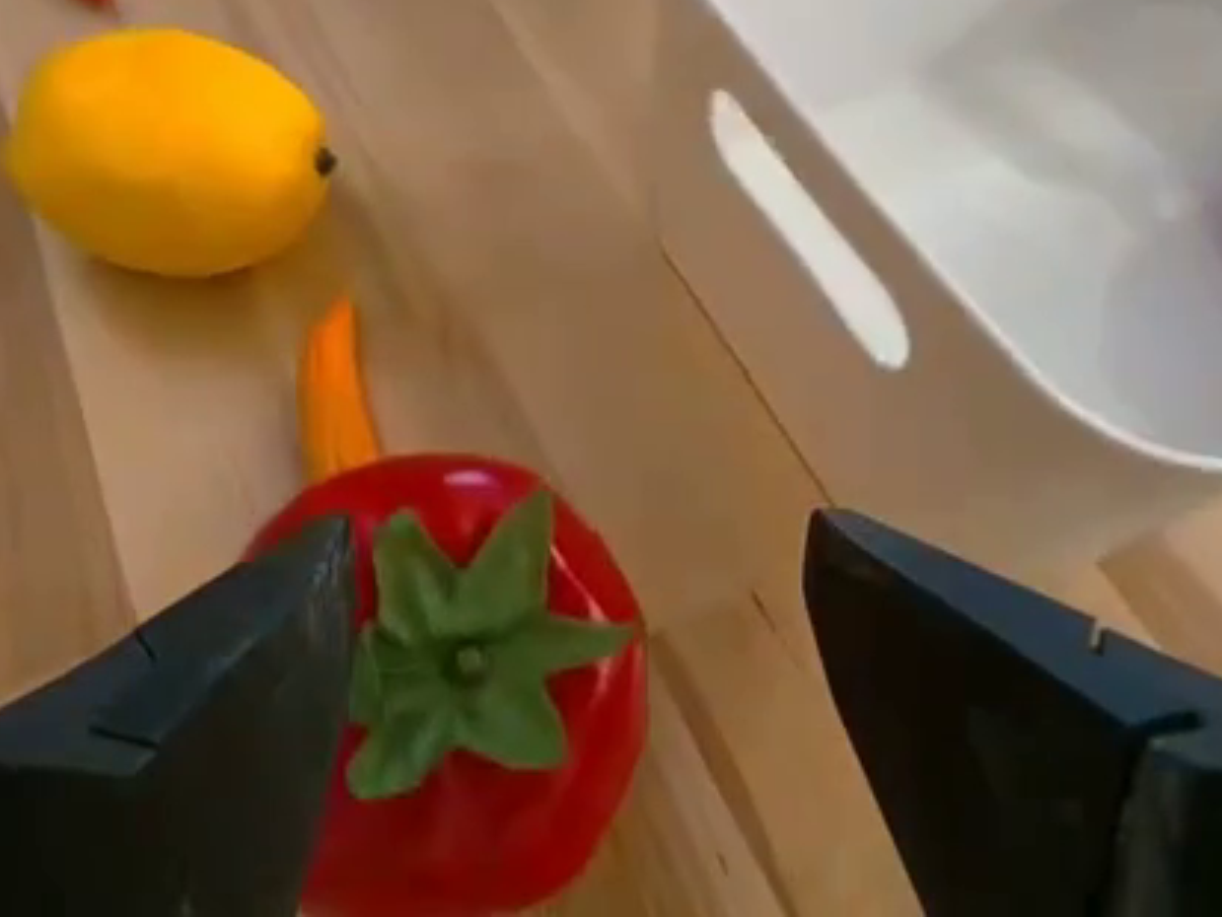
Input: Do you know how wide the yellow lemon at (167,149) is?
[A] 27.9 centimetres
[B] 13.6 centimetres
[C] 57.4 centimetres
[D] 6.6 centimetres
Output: D
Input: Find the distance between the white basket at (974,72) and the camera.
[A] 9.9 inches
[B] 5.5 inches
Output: A
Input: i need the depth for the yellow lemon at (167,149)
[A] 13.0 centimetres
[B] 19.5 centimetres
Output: B
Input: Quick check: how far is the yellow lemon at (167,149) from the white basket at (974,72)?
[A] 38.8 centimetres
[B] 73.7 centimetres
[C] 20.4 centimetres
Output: C
